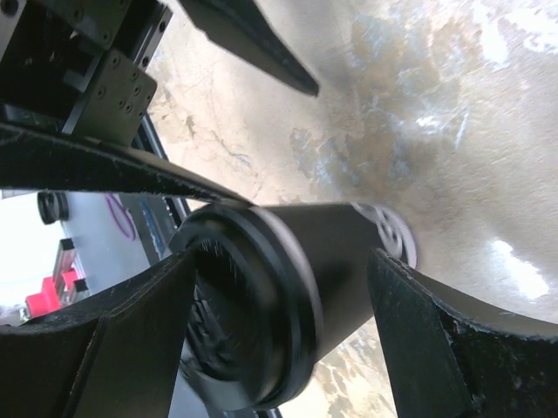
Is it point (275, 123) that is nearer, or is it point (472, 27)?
point (472, 27)

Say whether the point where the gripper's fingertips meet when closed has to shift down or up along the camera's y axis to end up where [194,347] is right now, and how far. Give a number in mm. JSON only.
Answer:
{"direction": "down", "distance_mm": 42}

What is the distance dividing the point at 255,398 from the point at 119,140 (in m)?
0.140

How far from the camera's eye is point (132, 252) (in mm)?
534

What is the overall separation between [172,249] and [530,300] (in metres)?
0.173

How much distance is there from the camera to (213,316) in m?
0.140

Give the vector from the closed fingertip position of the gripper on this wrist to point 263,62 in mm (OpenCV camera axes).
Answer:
(-10, -94, 21)

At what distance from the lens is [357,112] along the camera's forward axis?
216mm

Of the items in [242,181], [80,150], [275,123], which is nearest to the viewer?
[80,150]

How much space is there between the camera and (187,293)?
13.0 cm

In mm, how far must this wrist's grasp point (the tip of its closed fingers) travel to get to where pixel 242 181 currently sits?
175

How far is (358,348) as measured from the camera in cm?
25.1

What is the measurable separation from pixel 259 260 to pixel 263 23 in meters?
0.103

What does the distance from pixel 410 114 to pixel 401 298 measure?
12.4 centimetres

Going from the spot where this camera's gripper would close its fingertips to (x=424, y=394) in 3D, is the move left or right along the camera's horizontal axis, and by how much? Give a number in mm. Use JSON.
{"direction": "right", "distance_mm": 38}

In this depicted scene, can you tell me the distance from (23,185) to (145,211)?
37.5 cm

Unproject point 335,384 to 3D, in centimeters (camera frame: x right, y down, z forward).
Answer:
(4.0, 13.7, 27.5)

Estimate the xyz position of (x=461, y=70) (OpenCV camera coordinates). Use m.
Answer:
(0.088, -0.072, 0.169)

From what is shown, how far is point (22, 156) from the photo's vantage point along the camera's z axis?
108 millimetres

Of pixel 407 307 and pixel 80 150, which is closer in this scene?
pixel 407 307

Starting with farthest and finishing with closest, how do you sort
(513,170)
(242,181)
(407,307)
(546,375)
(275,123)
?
1. (242,181)
2. (275,123)
3. (513,170)
4. (407,307)
5. (546,375)

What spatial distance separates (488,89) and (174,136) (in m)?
0.320

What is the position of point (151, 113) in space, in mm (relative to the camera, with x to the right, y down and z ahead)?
(-167, -125, 424)

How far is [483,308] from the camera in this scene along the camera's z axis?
81 mm

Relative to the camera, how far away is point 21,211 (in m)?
1.101

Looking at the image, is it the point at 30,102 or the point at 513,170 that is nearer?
the point at 30,102

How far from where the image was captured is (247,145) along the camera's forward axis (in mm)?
300
